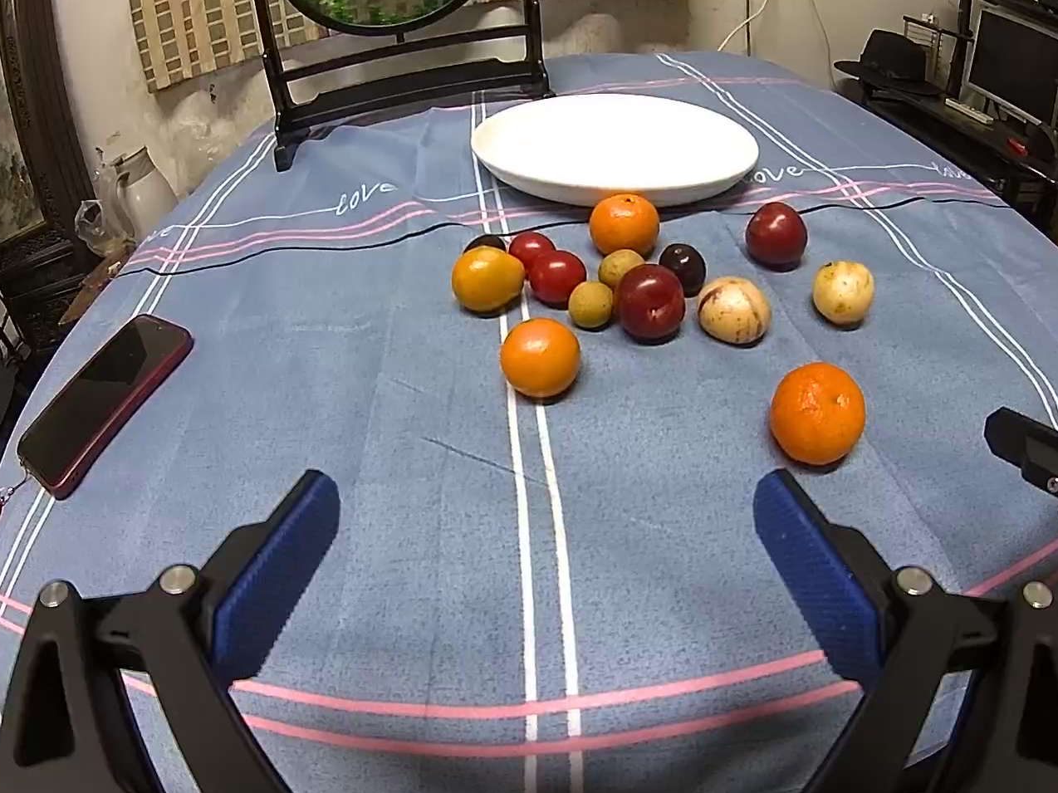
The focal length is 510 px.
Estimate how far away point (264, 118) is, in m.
1.14
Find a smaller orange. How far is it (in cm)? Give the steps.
Location: (542, 352)
Endpoints: (500, 358), (580, 358)
Size in the image = 580 − 500 = 80 px
Real size ≈ 3.7 cm
Distance from the camera = focal length × real size / size in the image = 510 × 3.7 / 80 = 23.6 cm
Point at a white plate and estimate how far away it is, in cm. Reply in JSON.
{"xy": [575, 150], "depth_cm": 46.3}
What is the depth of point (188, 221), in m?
0.42
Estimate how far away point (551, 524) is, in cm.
18.6
